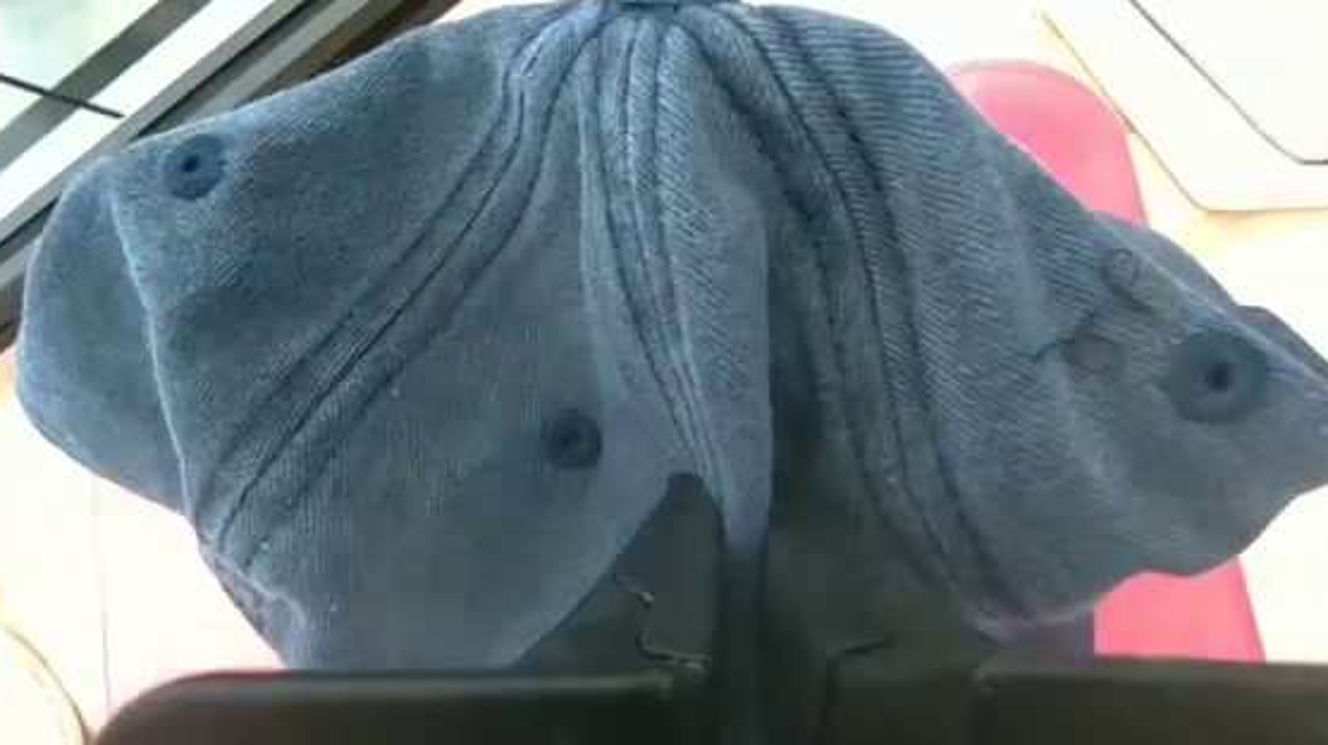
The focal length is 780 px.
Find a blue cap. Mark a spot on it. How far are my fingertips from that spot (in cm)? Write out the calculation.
Where the fingertips would meet: pixel (722, 510), depth: about 10.9 cm
Blue cap: pixel (679, 323), depth: about 9.5 cm
Ahead = object depth - fingertip depth = 9.5 - 10.9 = -1.4 cm
Right of the fingertips: about -0.7 cm
Down from the fingertips: about -2.5 cm
Straight-line distance = sqrt(ahead^2 + right^2 + down^2) = sqrt((-1.4)^2 + (-0.7)^2 + (-2.5)^2) = 2.9 cm
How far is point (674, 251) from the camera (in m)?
0.094
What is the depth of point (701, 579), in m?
0.074
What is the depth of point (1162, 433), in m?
0.096
